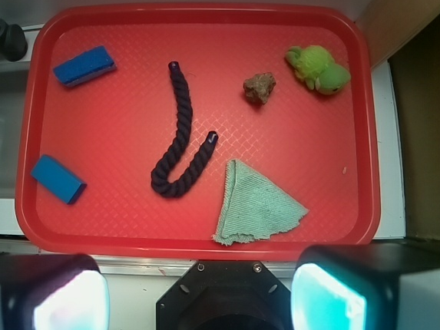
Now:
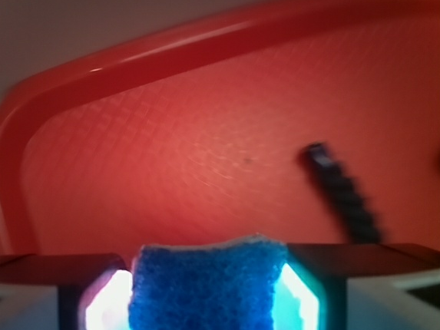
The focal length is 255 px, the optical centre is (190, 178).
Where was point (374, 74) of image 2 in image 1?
[214, 49]
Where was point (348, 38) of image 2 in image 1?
[206, 28]
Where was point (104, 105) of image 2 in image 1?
[76, 31]
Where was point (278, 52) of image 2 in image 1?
[166, 27]
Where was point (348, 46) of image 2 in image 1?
[205, 32]
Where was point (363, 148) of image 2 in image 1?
[193, 82]
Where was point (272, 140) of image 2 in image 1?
[147, 66]
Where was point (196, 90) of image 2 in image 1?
[120, 34]
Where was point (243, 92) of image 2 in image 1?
[142, 41]
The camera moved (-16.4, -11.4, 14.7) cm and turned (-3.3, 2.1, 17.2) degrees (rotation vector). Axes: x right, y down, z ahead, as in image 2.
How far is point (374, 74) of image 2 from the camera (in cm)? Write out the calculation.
Match in image 1: (214, 49)
Lens distortion: too large to triangulate
Depth ≈ 16.8 cm
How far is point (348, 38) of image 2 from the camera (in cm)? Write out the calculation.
Match in image 1: (206, 28)
Lens distortion: too large to triangulate
Depth ≈ 16.9 cm
